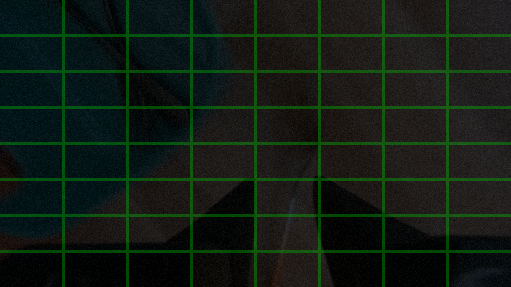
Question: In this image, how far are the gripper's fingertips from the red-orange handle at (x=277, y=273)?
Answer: approximately 0.121 m

